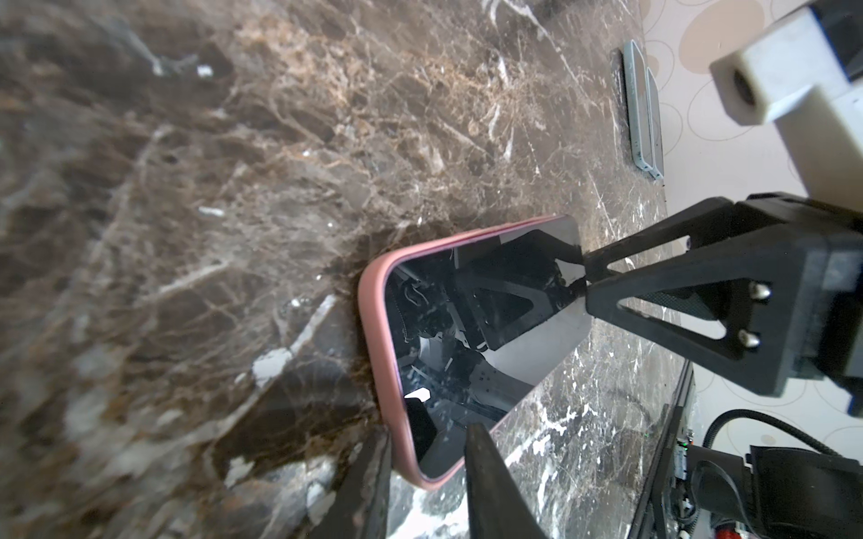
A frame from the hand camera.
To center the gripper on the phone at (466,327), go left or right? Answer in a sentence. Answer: To center on the phone at (466,327), the arm must translate right.
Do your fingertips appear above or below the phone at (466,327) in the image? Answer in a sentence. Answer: In the image, the fingertips are below the phone at (466,327).
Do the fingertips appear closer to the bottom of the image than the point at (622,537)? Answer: No.
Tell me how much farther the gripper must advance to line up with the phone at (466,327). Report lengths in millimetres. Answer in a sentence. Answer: The approach depth from the fingertips to the phone at (466,327) is about 32 mm.
